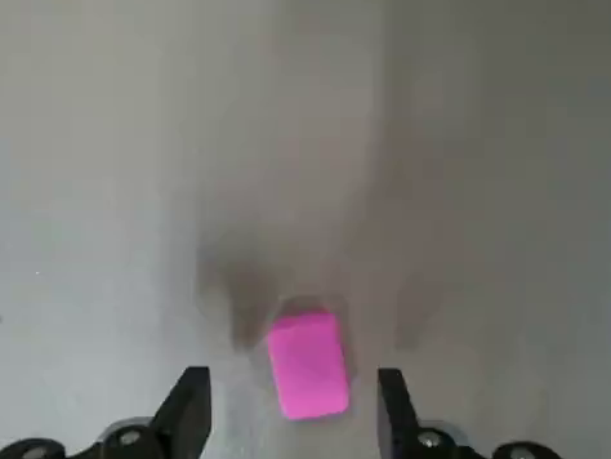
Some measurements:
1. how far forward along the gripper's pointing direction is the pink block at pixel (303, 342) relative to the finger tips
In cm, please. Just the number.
1.1
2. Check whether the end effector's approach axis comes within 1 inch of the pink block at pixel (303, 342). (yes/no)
Yes
